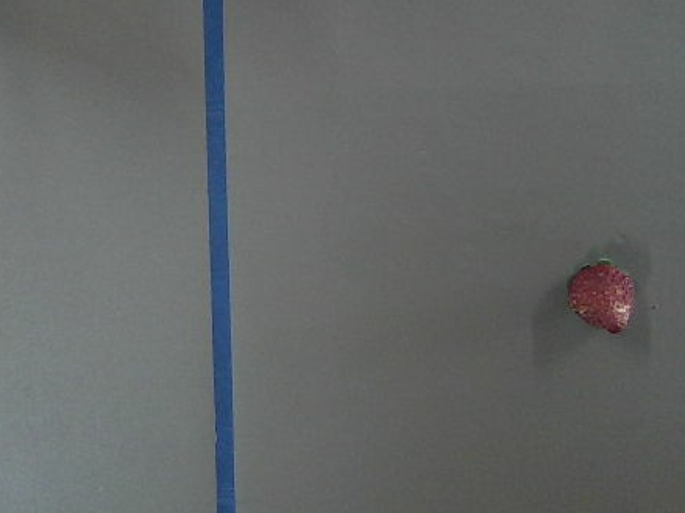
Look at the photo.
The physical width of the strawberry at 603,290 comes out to 3 centimeters.
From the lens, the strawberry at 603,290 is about 34 centimeters away.
